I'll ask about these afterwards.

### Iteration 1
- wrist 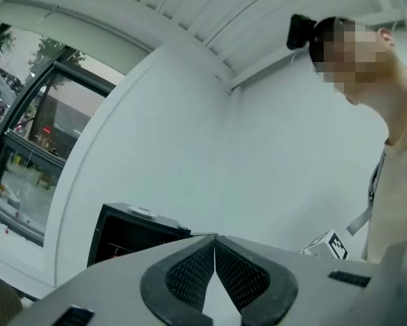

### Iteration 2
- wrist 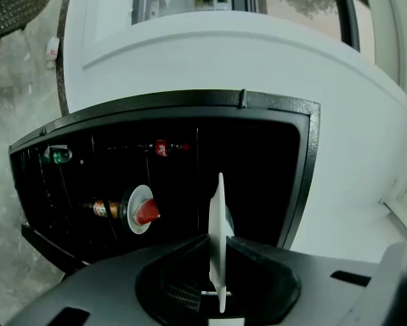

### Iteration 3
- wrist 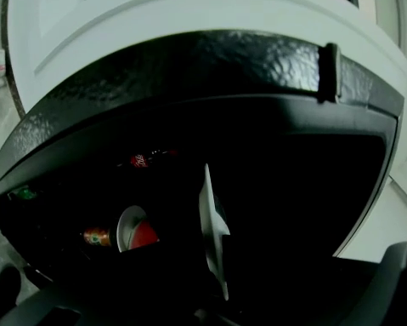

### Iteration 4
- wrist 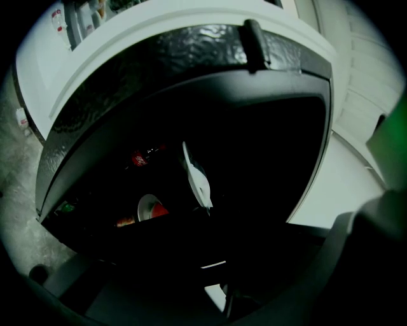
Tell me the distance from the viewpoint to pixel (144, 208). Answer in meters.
0.244
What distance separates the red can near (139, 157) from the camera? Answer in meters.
0.203
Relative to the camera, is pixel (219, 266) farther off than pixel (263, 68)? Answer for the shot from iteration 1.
Nope.
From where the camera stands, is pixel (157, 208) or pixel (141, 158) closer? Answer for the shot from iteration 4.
pixel (141, 158)
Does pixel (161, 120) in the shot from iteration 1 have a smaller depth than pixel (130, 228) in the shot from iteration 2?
Nope.
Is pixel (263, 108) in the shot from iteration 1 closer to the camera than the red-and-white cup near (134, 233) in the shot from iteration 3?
Nope.
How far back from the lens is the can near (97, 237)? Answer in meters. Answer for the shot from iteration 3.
0.273
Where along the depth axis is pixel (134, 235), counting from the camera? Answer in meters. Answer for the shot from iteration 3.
0.245
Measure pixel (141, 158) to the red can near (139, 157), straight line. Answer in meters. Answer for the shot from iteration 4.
0.006
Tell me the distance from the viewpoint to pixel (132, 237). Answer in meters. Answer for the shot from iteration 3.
0.241
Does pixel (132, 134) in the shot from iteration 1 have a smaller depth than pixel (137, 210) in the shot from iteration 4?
Nope.
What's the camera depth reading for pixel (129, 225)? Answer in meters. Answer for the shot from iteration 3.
0.256
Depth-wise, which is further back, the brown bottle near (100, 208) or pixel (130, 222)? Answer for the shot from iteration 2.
brown bottle near (100, 208)
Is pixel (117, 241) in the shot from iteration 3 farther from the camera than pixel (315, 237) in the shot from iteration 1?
Nope.
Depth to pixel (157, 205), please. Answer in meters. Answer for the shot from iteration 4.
0.277
